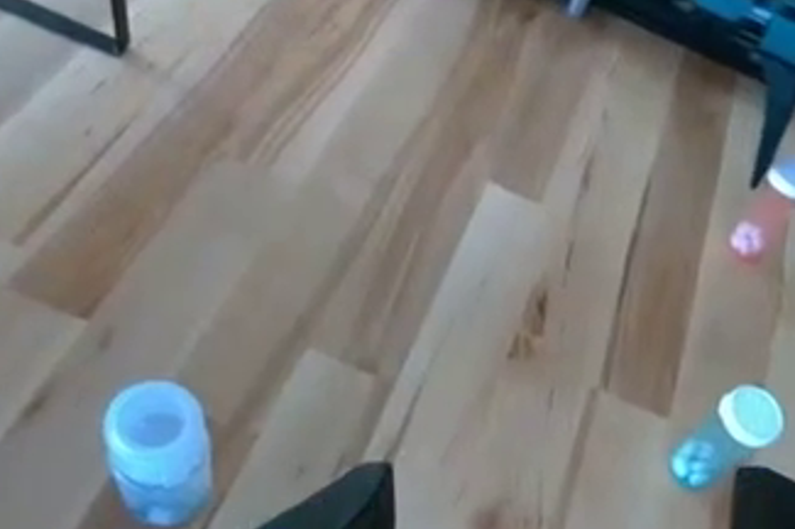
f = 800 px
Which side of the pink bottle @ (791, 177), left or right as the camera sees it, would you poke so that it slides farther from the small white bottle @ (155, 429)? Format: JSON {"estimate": "left"}
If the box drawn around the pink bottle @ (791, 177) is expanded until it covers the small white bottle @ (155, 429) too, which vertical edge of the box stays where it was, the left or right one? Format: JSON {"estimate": "right"}
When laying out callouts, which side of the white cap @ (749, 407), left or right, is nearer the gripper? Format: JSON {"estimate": "left"}
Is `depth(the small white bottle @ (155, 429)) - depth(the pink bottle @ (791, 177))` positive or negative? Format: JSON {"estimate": "negative"}
